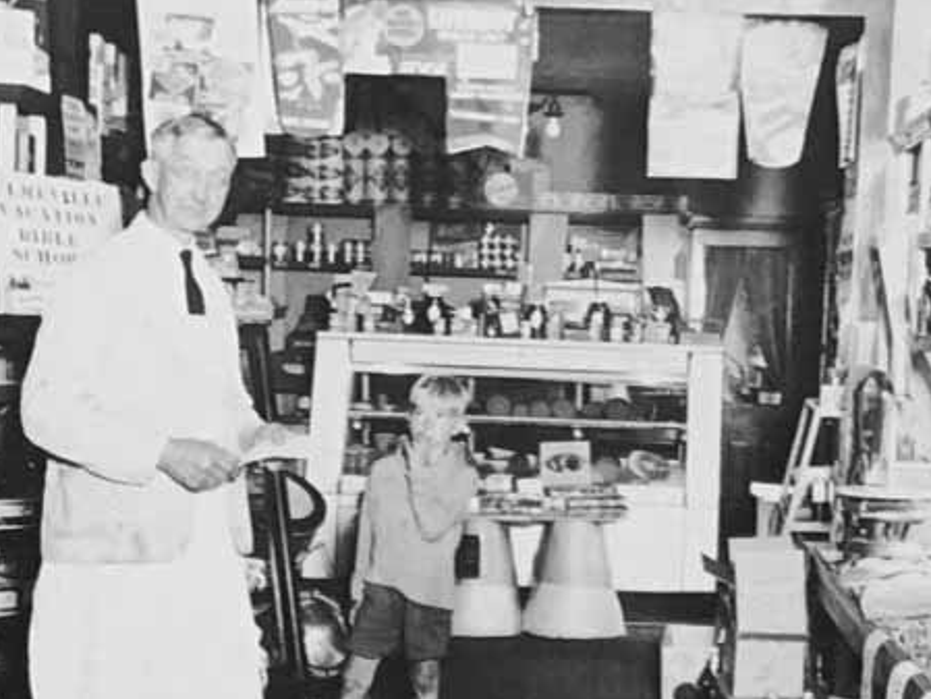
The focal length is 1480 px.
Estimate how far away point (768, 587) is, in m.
4.824
